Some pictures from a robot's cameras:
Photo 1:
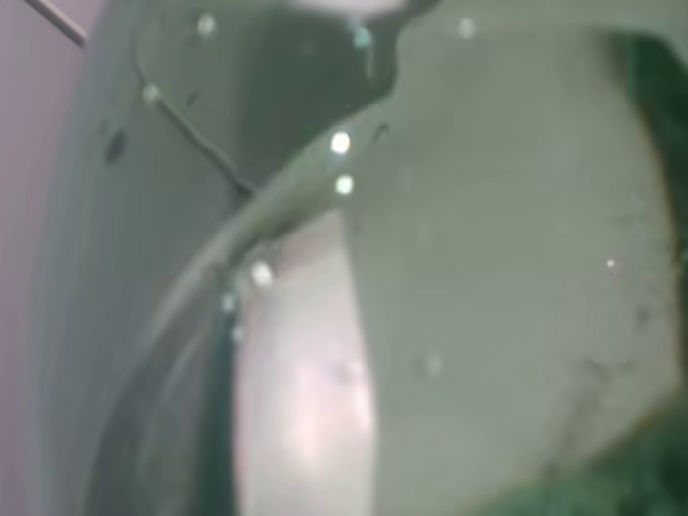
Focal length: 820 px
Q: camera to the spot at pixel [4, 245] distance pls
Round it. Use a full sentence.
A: The photo places the spot at pixel [4, 245] at a depth of 41 cm.
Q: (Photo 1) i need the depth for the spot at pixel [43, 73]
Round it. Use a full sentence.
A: Seen from the camera, the spot at pixel [43, 73] lies at a depth of 41 cm.
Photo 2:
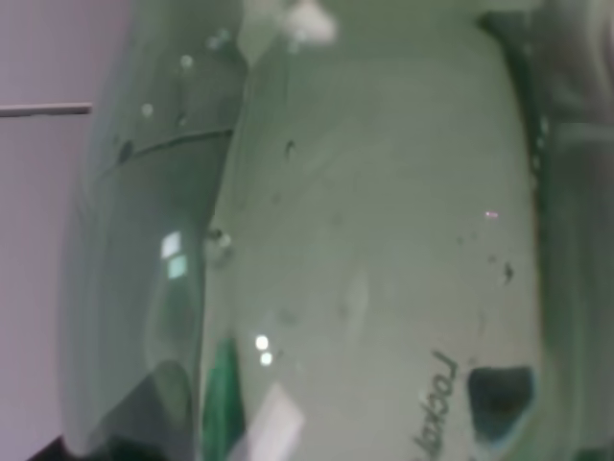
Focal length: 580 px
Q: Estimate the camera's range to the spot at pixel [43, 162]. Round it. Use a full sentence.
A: Relative to the camera, the spot at pixel [43, 162] sits at a depth of 39 cm.
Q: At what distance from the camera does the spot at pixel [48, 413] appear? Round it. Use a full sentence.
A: By my estimate, the spot at pixel [48, 413] is 38 cm from the camera.
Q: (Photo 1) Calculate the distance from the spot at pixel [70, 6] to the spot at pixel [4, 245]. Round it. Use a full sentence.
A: The vector from the spot at pixel [70, 6] to the spot at pixel [4, 245] has a length of 12 cm.
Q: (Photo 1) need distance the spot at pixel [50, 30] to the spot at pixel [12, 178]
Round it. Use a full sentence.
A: Going straight from the spot at pixel [50, 30] to the spot at pixel [12, 178] covers 8 cm.
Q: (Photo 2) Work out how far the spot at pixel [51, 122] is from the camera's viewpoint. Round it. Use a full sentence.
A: The spot at pixel [51, 122] lies at roughly 39 cm from the camera.
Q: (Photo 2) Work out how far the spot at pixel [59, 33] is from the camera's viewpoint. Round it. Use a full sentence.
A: The distance between the lens and the spot at pixel [59, 33] is 39 cm.
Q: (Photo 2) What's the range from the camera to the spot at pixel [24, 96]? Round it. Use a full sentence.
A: Relative to the camera, the spot at pixel [24, 96] sits at a depth of 39 cm.
